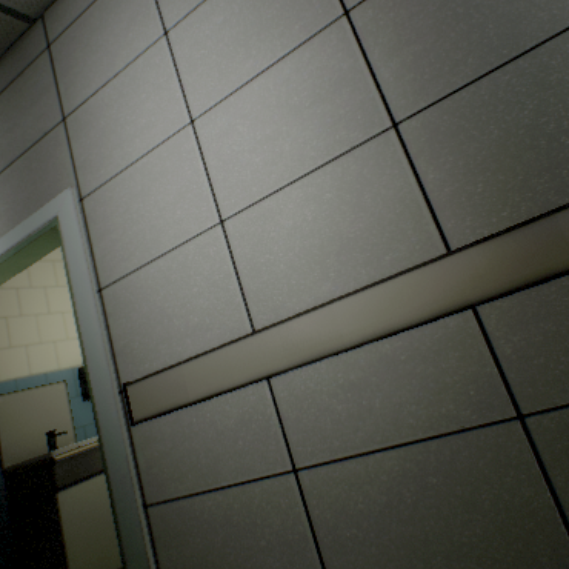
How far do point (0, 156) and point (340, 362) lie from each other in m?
2.48

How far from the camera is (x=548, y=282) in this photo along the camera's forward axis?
140 cm

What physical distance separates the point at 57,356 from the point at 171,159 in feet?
9.59

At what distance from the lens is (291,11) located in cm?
182

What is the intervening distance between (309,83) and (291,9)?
330 mm

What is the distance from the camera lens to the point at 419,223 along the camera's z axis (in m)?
1.59

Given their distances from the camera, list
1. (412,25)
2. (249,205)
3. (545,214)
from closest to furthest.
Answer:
1. (545,214)
2. (412,25)
3. (249,205)

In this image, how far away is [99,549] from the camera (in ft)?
12.0

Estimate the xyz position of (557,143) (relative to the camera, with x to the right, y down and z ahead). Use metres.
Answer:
(0.79, -0.41, 1.36)

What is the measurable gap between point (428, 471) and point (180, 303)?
1.16 meters

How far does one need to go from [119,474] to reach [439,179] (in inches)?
73.7

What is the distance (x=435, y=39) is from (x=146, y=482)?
6.98ft

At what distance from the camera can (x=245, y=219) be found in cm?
197

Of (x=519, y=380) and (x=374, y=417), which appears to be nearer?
(x=519, y=380)

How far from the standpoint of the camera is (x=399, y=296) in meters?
1.59

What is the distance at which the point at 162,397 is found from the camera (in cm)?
218

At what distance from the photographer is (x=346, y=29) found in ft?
5.55

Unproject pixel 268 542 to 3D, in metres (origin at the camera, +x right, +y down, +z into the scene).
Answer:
(-0.05, 0.92, 1.96)

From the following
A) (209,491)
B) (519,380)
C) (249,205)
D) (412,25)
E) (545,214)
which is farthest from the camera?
(209,491)

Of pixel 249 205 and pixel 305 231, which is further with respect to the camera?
pixel 249 205

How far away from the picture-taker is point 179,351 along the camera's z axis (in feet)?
7.16

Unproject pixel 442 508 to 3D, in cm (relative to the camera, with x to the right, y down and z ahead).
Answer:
(48, 67, 160)

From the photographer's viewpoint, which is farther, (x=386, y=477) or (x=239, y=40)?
(x=239, y=40)
